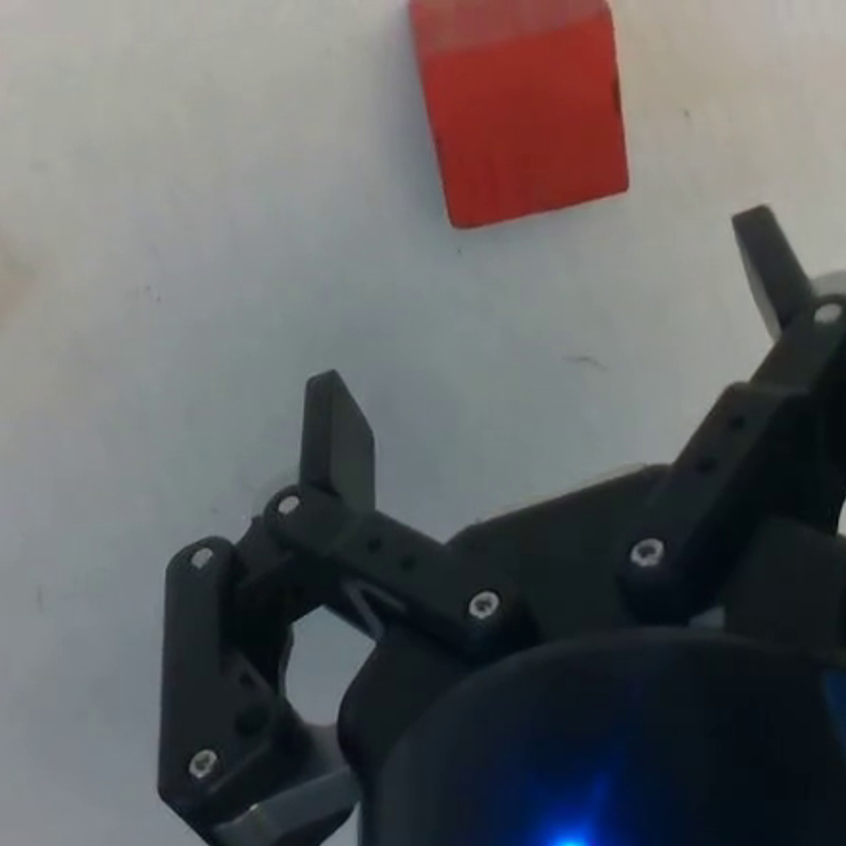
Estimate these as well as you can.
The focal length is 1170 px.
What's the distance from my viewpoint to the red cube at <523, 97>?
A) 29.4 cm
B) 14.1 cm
A
